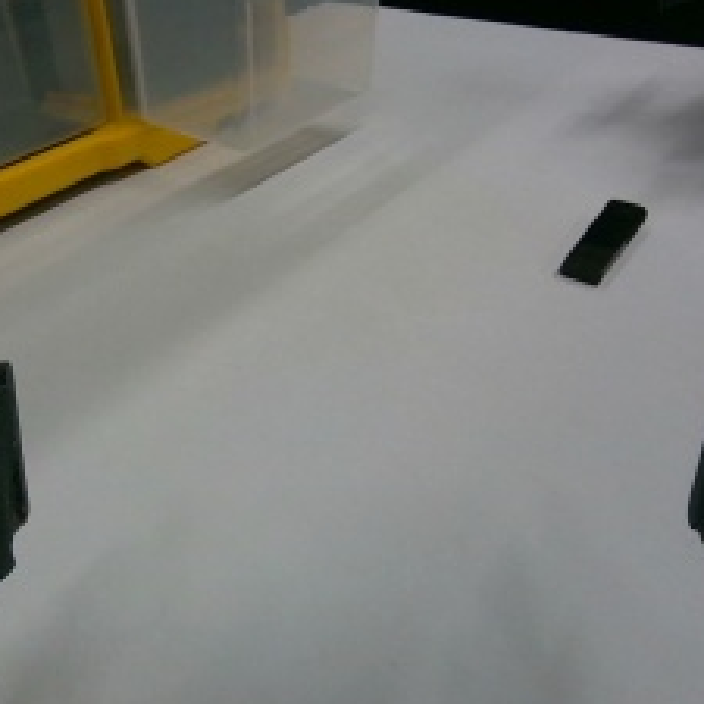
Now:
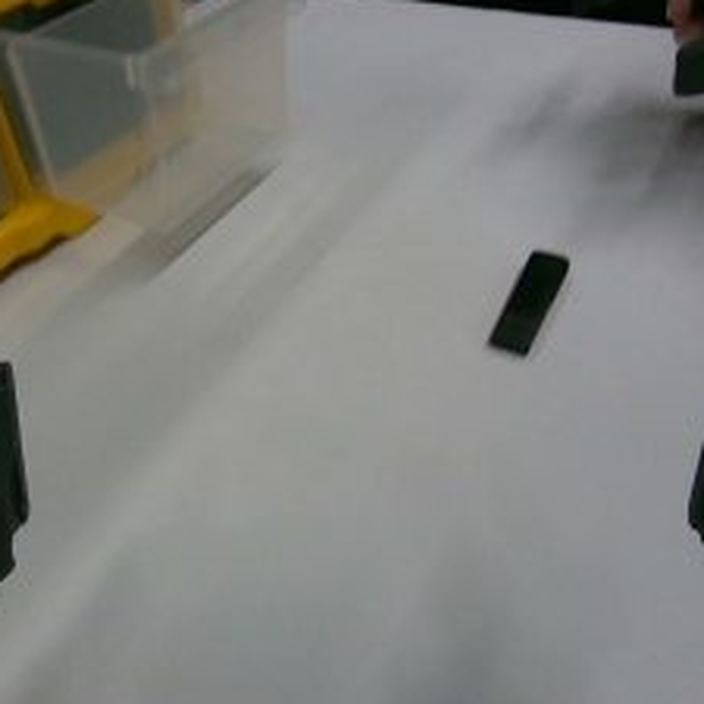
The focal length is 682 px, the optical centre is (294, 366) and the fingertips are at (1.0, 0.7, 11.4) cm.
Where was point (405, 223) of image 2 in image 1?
[479, 178]
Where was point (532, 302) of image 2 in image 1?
[607, 240]
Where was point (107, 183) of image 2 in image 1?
[197, 118]
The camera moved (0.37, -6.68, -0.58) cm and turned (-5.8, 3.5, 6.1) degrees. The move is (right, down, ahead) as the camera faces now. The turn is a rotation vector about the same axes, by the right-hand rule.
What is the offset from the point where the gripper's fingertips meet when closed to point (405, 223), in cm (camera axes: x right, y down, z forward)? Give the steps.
Match in image 1: (479, 178)
Lens distortion: small
Without the rotation = (479, 178) rotated by (5.8, -3.5, -6.1) degrees = (416, 88)
Disparity in y = 88 - 223 = -135 px
Pixels from centre = 88 - 366 = -278 px
Depth = (focal length × move down - pixels from centre × move ahead) / disparity = (682 × (-6.68) - (-278) × (-0.58)) / (-135) = (-4555.76 - 161.24) / (-135) = -4717 / (-135) = 34.9 cm
Right of the camera = (x - centre x) × depth / focal length = (405 - 294) × 34.9 / 682 = 5.7 cm
Down from the camera = (y - centre y) × depth / focal length = (223 - 366) × 34.9 / 682 = -7.3 cm
Offset = (right, down, depth) - fingertips = (5.7, -7.3, 34.9) - (1.0, 0.7, 11.4) = (4.7, -8.0, 23.5) cm
Would closing now pinch that exact spot? no
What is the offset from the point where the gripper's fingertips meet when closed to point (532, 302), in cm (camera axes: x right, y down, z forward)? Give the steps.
Match in image 1: (607, 240)
Lens distortion: small
Without the rotation = (607, 240) rotated by (5.8, -3.5, -6.1) degrees = (547, 141)
Disparity in y = 141 - 302 = -161 px
Pixels from centre = 141 - 366 = -225 px
Depth = (focal length × move down - pixels from centre × move ahead) / disparity = (682 × (-6.68) - (-225) × (-0.58)) / (-161) = (-4555.76 - 130.5) / (-161) = -4686.26 / (-161) = 29.1 cm
Right of the camera = (x - centre x) × depth / focal length = (532 - 294) × 29.1 / 682 = 10.2 cm
Down from the camera = (y - centre y) × depth / focal length = (302 - 366) × 29.1 / 682 = -2.7 cm
Offset = (right, down, depth) - fingertips = (10.2, -2.7, 29.1) - (1.0, 0.7, 11.4) = (9.2, -3.4, 17.7) cm
Would closing now pinch that exact spot? no
